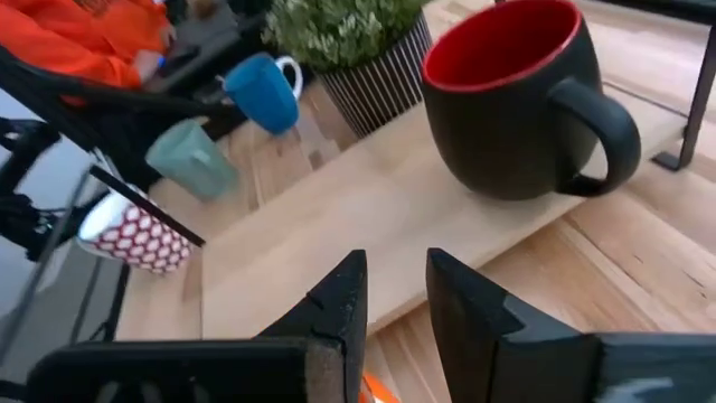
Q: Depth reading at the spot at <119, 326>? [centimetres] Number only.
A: 45.9
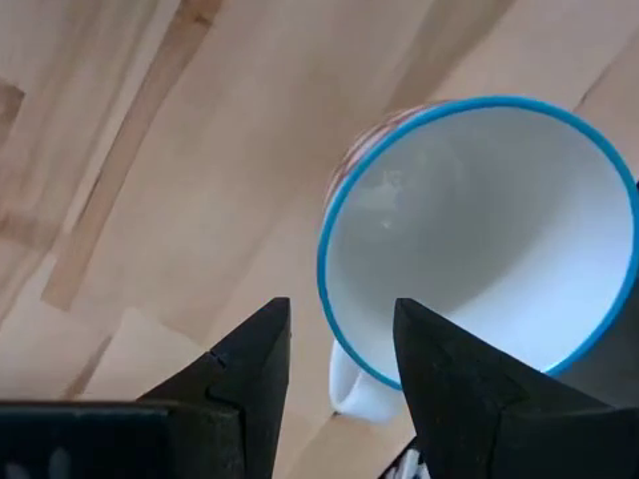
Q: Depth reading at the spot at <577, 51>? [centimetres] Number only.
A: 19.7
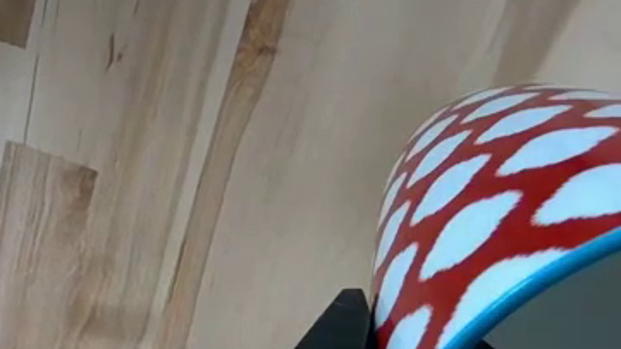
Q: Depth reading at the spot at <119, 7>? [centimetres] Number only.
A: 23.8
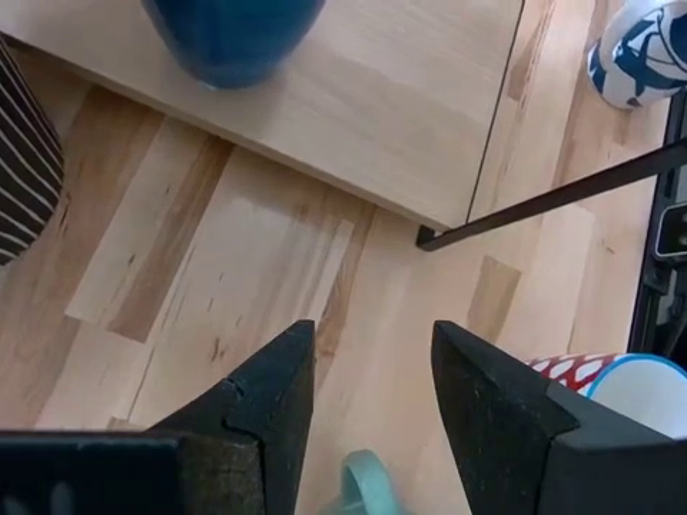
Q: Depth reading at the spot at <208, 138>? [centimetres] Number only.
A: 28.2
